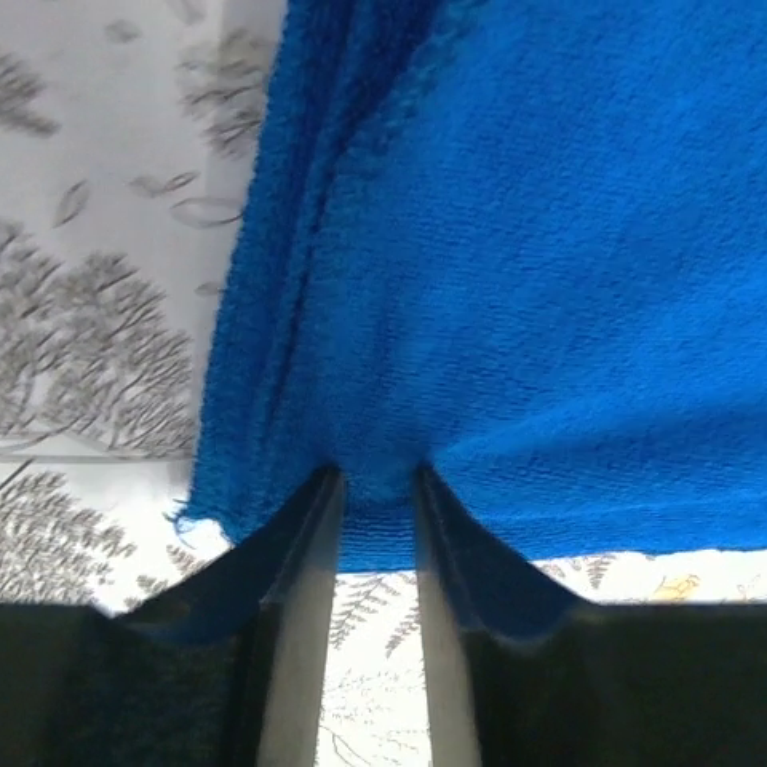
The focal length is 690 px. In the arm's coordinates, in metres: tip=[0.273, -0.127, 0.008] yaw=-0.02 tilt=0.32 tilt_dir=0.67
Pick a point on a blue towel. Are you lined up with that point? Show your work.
Blue towel: at (644, 275)
Where the gripper would land: (374, 480)
Offset right in the picture ≈ 0.051 m
Offset up in the picture ≈ 0.046 m
Picture right, in the arm's axes = (cos(yaw), sin(yaw)) = (cos(-0.02), sin(-0.02)) = (1.000, -0.020)
Picture up, in the arm's axes = (-sin(yaw), cos(yaw)) = (0.020, 1.000)
Move = offset right × picture right + offset up × picture up = 0.051 × (1.000, -0.020) + 0.046 × (0.020, 1.000) = (0.052, 0.045) m
Goal = tip + move = (0.273, -0.127) + (0.052, 0.045) = (0.325, -0.082) m
Distance to move = √(0.052² + 0.045²) = 0.069 m
Lined up (within 0.02 m)? 0.069 ≥ 0.02, so no
